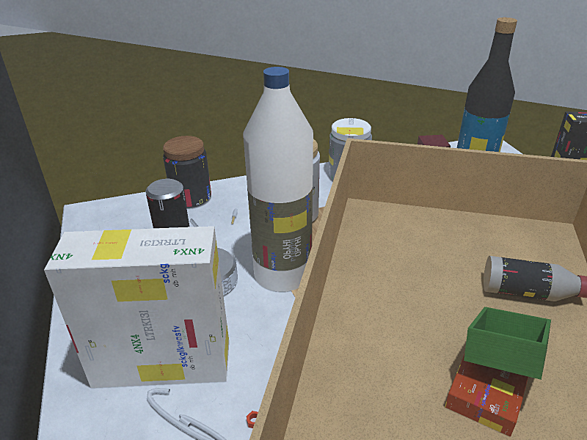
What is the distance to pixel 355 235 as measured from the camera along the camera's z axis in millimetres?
842

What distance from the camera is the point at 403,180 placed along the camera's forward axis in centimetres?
88.8

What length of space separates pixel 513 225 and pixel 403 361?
367 millimetres

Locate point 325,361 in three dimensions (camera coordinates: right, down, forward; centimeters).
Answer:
(4.0, 17.7, 63.4)

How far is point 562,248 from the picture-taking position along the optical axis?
80.7 cm

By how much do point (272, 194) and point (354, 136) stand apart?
0.325 meters

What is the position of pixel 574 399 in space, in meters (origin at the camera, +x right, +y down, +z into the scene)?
(0.325, 0.207, 0.586)

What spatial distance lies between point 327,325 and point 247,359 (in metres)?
0.117

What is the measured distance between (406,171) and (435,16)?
2554 millimetres

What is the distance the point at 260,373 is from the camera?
24.57 inches

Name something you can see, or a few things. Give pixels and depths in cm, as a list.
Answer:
- bottle (532, 279): 68.9 cm

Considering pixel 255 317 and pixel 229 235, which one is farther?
pixel 229 235

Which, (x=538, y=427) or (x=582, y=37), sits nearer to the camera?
(x=538, y=427)

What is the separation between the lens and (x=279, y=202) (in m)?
0.648

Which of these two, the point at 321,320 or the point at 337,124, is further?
the point at 337,124

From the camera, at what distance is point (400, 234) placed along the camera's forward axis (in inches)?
33.22

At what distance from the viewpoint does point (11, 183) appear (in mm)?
704

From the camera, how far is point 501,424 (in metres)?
0.546
